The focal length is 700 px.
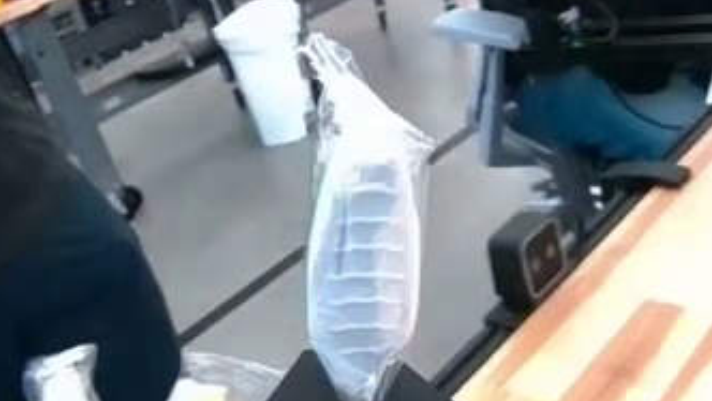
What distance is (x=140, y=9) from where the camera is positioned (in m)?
3.413

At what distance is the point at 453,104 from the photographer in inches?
126.64

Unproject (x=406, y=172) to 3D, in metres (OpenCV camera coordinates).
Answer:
(0.006, -0.003, 0.091)

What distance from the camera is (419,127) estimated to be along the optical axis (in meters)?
3.093

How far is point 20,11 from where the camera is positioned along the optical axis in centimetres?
257.6

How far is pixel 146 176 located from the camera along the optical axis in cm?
342.1

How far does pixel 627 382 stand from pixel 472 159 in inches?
91.53

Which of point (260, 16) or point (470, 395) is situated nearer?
point (470, 395)

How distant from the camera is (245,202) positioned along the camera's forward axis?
284.8 cm

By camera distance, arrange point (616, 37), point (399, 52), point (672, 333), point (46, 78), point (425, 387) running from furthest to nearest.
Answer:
point (399, 52) > point (46, 78) > point (616, 37) > point (672, 333) > point (425, 387)

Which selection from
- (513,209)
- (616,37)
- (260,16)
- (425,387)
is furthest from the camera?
(260,16)

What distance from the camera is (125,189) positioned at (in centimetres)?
311.3

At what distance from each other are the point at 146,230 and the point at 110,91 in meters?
0.939

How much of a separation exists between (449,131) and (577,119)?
169.1 cm

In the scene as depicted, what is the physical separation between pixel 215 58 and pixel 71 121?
31.36 inches

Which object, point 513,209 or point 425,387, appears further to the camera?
point 513,209

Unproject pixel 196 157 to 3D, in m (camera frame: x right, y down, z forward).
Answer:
(-0.811, -0.215, 3.491)

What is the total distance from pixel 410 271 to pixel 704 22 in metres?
0.821

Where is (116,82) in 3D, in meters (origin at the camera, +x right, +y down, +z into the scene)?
(-1.216, -0.598, 3.491)

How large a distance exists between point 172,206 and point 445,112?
1266 mm

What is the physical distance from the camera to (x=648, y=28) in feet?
2.766

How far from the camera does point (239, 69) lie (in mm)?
3191

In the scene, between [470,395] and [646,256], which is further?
[646,256]
